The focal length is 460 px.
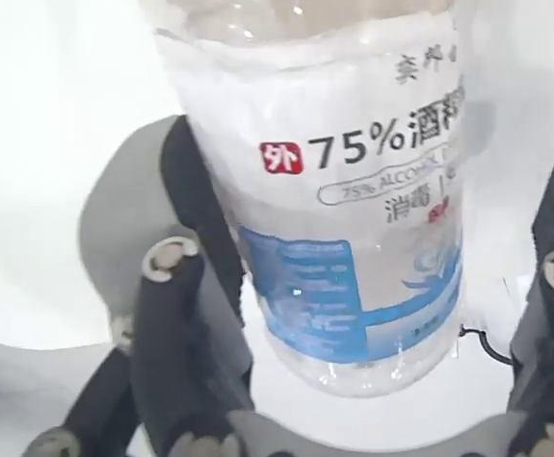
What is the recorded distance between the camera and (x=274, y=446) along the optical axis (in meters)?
0.070

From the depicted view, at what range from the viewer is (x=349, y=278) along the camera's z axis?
104 mm

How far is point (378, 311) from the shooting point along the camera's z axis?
0.365 ft

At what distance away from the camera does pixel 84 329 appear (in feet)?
0.864

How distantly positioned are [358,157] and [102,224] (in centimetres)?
5.6

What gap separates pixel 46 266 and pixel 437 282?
182mm

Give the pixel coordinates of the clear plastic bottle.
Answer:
(301, 25)

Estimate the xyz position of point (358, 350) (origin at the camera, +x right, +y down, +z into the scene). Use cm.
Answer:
(2.1, 3.1, 12.0)

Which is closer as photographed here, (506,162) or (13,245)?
(506,162)

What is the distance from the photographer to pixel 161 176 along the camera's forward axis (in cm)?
10.8

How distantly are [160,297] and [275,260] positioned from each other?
0.026 metres

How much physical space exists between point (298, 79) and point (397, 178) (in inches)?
1.05

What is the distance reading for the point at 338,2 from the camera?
67 millimetres

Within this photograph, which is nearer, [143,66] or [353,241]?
[353,241]

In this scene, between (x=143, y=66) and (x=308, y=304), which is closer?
(x=308, y=304)

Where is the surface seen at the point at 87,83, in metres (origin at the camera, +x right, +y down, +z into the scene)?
(-0.060, -0.046, 0.155)

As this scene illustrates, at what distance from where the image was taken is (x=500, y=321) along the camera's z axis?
3.982 ft

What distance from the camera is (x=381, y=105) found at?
75 mm
